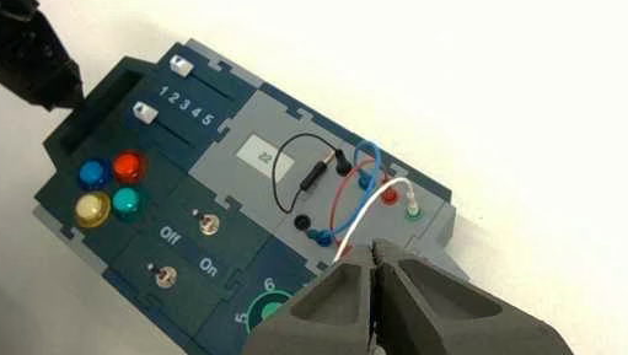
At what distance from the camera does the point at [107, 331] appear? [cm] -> I'd say 51.3 cm.
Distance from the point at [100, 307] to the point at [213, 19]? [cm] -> That's roughly 35.0 cm.
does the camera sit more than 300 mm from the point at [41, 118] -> Yes
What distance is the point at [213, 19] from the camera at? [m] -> Looks like 0.637 m.
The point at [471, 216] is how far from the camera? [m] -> About 0.482 m.
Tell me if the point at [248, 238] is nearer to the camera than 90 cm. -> Yes
